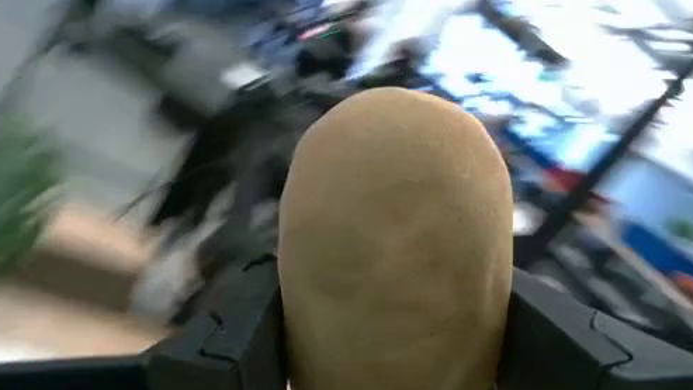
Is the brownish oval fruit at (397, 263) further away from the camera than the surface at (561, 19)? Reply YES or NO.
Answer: NO
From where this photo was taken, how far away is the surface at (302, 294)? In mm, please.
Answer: 83mm
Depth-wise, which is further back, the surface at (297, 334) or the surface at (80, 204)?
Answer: the surface at (80, 204)
